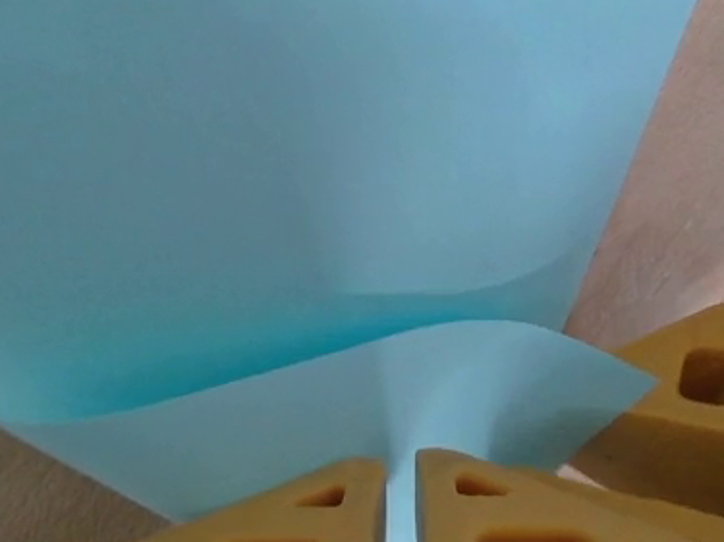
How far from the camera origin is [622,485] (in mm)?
131

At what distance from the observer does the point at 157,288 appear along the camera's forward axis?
0.242ft

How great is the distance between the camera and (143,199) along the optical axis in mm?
68

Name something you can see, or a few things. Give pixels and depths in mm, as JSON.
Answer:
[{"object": "sheet", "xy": [282, 41], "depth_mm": 69}]

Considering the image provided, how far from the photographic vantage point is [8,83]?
0.056m

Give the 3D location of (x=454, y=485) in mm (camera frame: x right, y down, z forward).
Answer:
(10, 23, 83)

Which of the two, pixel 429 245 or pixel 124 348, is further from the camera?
pixel 429 245

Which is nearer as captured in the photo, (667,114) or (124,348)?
(124,348)

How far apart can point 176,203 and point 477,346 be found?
45mm

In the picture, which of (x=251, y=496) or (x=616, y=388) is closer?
(x=251, y=496)

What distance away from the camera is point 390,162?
3.39 inches

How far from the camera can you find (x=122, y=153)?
0.212 ft

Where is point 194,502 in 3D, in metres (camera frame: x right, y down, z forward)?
(-0.018, 0.024, 0.083)

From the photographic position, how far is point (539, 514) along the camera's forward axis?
0.245 ft

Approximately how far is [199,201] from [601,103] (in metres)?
0.064

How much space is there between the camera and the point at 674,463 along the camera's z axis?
0.121 meters
